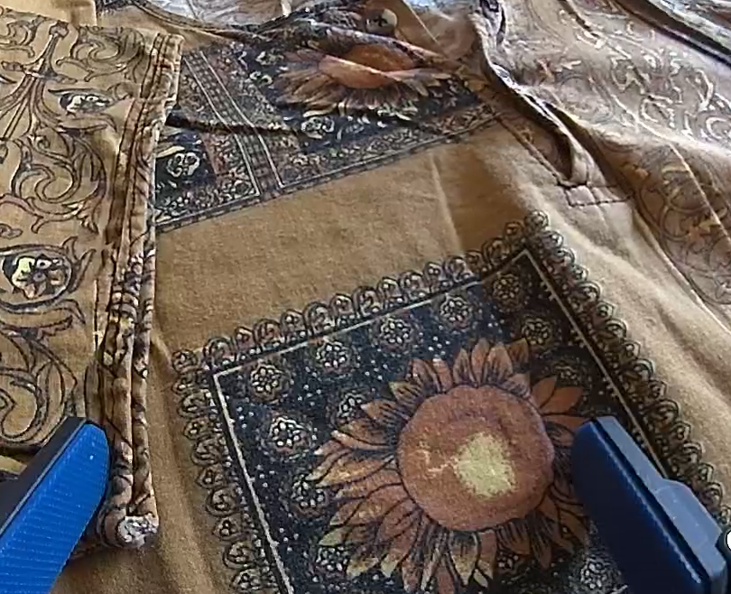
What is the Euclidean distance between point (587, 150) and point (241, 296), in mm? 109
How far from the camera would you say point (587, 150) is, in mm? 155
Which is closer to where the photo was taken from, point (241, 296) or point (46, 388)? point (46, 388)
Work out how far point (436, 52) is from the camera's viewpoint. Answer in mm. 181
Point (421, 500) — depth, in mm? 104
